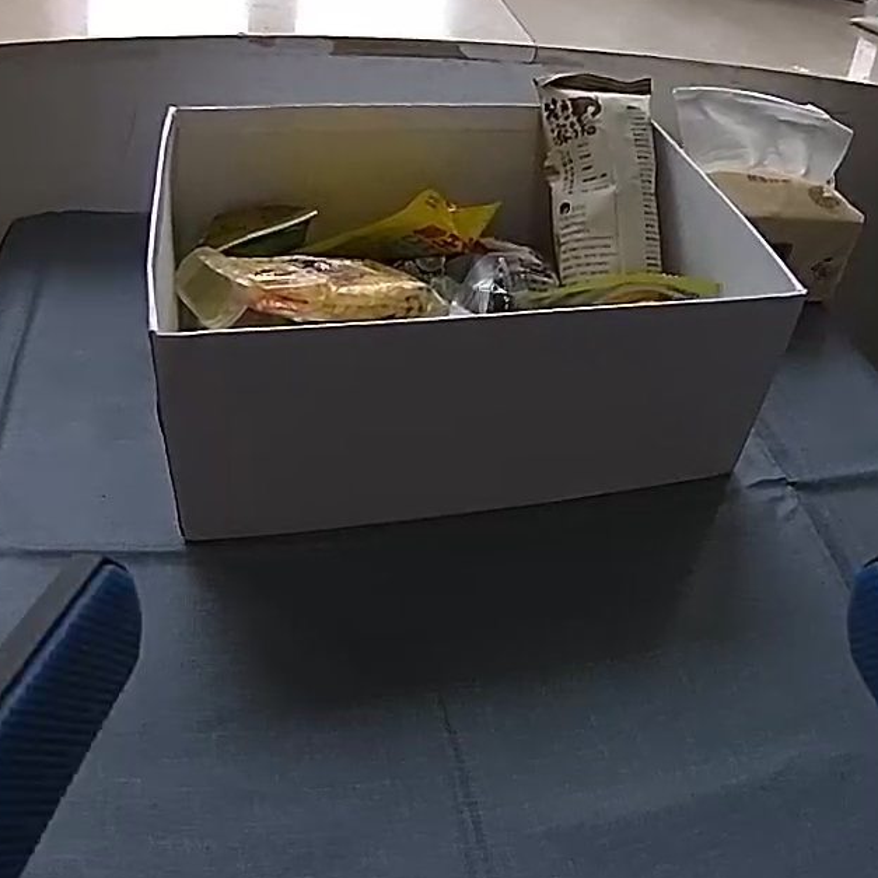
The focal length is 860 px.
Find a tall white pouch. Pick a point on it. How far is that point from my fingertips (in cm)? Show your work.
Where the fingertips would meet: at (500, 536), depth ~ 13.1 cm
Tall white pouch: at (600, 179), depth ~ 48.6 cm
Ahead = object depth - fingertip depth = 48.6 - 13.1 = 35.5 cm
Right of the fingertips ~ 5.6 cm
Down from the fingertips ~ -11.0 cm
Distance = sqrt(ahead**2 + right**2 + down**2) = sqrt(35.5**2 + 5.6**2 + (-11.0)**2) = 37.6 cm
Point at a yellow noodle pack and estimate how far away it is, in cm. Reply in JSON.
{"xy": [308, 290], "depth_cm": 37.6}
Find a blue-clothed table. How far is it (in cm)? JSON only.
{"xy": [475, 810], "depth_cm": 28.5}
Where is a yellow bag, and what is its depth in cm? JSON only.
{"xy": [426, 221], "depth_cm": 44.0}
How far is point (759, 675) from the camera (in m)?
0.348
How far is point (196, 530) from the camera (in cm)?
36.0
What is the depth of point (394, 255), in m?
0.452
